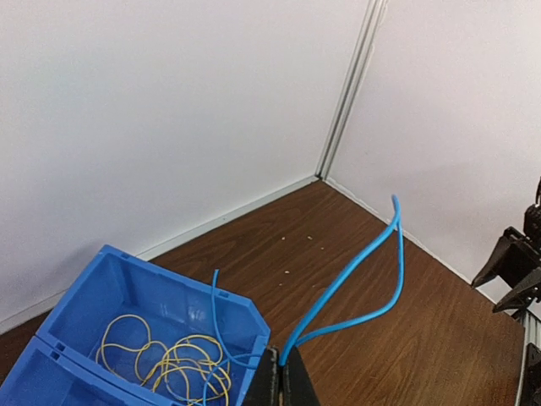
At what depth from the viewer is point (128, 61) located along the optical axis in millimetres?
284

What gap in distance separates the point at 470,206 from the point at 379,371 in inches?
17.36

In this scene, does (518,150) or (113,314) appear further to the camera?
(518,150)

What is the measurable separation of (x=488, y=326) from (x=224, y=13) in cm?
77.9

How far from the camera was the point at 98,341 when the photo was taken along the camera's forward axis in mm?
307

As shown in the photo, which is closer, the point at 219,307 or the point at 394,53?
the point at 219,307

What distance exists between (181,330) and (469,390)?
502 millimetres

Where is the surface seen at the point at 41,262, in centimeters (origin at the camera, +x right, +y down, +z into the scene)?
(-35.4, 7.7, 32.1)

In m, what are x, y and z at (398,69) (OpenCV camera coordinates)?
(0.292, -0.342, 0.587)

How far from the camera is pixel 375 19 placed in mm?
559

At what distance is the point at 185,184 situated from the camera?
0.48m

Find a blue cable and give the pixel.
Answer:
(372, 254)

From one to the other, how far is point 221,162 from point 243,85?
0.15 m

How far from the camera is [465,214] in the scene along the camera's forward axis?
1.918 ft

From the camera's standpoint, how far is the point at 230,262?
0.49 m

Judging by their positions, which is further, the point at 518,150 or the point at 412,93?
the point at 412,93

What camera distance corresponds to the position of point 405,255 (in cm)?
61.2

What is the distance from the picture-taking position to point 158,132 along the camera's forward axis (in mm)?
380
